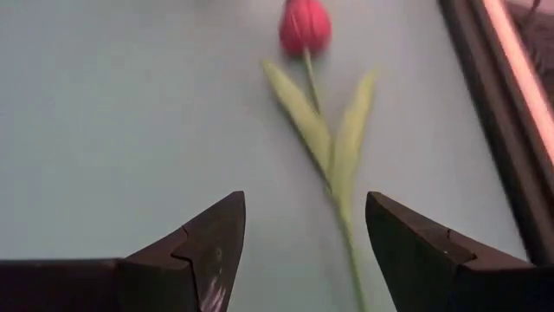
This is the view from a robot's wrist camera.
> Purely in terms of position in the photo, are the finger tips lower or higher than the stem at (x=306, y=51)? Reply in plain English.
In the photo, the finger tips appear lower than the stem at (x=306, y=51).
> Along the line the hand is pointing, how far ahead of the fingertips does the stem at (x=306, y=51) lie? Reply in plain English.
Around 11.4 cm forward.
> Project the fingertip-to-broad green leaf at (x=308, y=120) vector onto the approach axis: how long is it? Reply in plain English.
About 8.1 cm, forward only.
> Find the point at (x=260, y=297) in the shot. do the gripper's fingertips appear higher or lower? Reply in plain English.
In the shot, the gripper's fingertips appear higher than the point at (x=260, y=297).
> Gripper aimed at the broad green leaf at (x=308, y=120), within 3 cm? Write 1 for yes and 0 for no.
1
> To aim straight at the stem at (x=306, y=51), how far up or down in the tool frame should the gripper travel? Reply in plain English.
Just 5.6 cm up.
